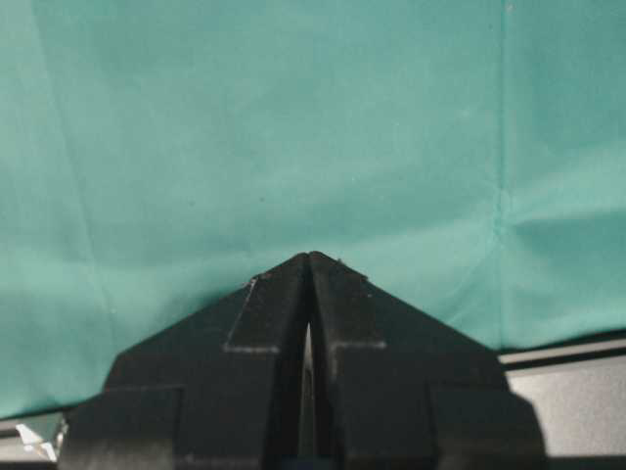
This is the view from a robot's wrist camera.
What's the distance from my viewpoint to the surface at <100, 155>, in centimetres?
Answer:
34.8 centimetres or so.
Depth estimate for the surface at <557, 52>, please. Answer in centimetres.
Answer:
That's 35.5 centimetres.
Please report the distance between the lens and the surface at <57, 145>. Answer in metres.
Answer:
The surface at <57, 145> sits about 0.343 metres away.
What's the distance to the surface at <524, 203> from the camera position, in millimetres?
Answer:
It's roughly 389 millimetres from the lens.
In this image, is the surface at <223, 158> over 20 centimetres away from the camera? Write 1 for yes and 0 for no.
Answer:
1
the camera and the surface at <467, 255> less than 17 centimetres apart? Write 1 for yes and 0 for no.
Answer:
0
